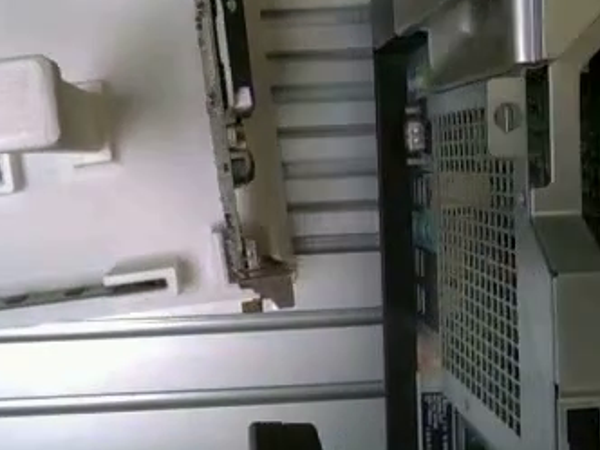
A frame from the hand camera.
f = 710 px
1. How long would a straight line from point column 243, row 80 to point column 461, row 152 be? [cm] Reply in plain English.
That's roughly 9.2 centimetres.
2. What is the distance between the camera and point column 525, row 145? [cm] Reply in plain English.
Estimated at 22.6 centimetres.
3. Which is the closer of the two, point column 562, row 306 or point column 243, row 80? Reply in plain English.
Point column 562, row 306 is in front.
